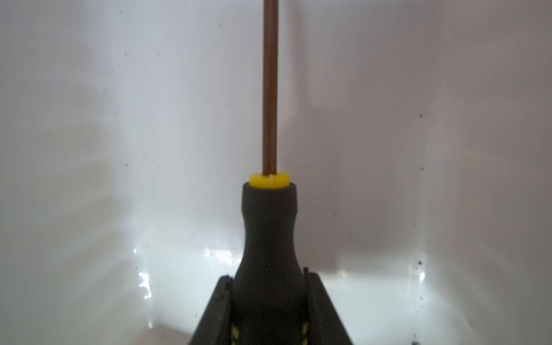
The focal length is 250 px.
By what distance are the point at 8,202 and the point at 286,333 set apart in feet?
0.307

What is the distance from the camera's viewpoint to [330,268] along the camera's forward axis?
0.115 m

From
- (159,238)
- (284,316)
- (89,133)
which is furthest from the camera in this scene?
(159,238)

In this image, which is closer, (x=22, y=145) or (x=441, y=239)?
(x=22, y=145)

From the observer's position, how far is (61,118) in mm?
88

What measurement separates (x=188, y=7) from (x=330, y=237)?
0.339 ft

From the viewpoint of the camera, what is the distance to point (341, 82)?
0.092 metres

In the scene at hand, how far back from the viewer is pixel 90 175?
0.099 metres

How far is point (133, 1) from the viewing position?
0.092 m

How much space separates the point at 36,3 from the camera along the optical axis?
0.078m

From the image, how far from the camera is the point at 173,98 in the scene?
0.327 ft

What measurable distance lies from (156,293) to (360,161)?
114 mm

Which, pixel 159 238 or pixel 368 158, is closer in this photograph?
pixel 368 158

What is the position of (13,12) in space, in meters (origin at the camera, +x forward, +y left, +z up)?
(0.073, 0.083, 0.047)

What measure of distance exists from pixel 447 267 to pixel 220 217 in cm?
9.2

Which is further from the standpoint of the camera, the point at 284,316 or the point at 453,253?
the point at 453,253

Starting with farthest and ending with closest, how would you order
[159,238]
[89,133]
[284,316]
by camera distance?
[159,238] > [89,133] > [284,316]

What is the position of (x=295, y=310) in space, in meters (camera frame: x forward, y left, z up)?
(0.079, -0.006, -0.038)

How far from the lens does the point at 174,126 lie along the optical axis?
103mm

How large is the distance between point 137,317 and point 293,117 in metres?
0.118

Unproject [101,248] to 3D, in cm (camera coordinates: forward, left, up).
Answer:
(10.7, 7.4, -3.0)

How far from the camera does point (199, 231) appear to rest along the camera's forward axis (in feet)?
0.377

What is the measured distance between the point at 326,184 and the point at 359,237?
0.026 m
